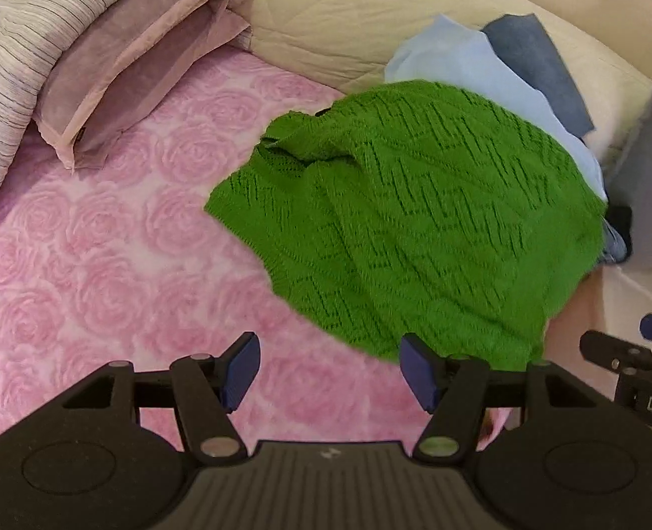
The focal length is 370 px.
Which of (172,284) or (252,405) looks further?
(172,284)

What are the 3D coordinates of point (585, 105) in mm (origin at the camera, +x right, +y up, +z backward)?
(338, 203, -367)

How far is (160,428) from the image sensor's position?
371 mm

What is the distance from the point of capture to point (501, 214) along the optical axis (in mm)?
325

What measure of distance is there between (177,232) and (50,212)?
252mm

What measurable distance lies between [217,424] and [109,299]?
465 millimetres

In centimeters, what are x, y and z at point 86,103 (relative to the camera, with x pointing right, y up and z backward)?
(-37.8, 24.9, -45.7)

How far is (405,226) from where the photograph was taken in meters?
0.36

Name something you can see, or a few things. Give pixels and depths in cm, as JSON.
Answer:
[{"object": "cream headboard", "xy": [362, 15], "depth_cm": 49.7}, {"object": "pink rose-patterned bedspread", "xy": [87, 271], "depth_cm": 46.0}]

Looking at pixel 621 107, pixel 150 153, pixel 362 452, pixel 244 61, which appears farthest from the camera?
pixel 244 61

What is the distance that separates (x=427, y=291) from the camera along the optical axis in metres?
0.38

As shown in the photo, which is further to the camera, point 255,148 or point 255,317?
point 255,148

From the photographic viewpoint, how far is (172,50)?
21.89 inches

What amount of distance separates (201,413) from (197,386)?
0.039 ft

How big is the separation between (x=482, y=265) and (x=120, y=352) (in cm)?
43.4

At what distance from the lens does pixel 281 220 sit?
1.551ft

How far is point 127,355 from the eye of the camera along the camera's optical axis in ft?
1.37

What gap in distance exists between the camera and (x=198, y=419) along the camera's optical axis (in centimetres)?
7.0
